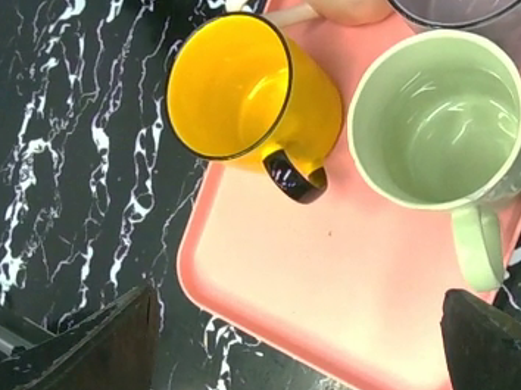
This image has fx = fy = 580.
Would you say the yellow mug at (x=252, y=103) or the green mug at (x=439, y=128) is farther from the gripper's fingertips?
The yellow mug
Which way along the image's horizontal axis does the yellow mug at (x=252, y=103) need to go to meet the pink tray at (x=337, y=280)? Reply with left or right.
Right
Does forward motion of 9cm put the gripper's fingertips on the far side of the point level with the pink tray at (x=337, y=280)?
No
